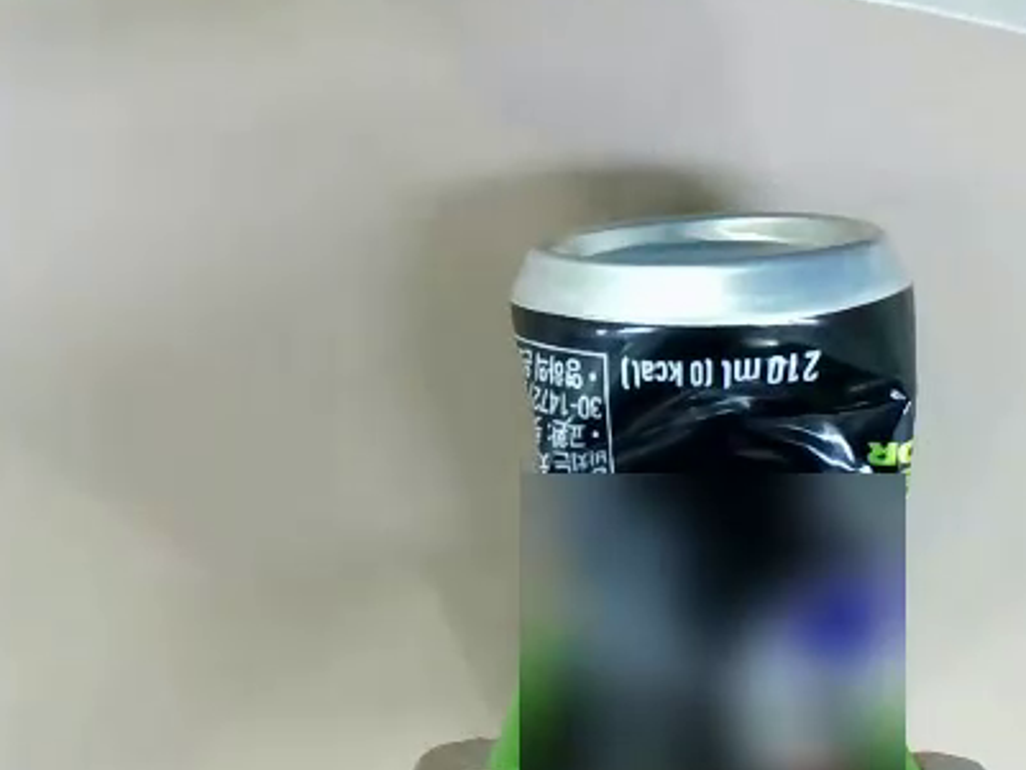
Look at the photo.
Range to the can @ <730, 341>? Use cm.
10.5 centimetres
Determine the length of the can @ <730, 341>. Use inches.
1.9 inches
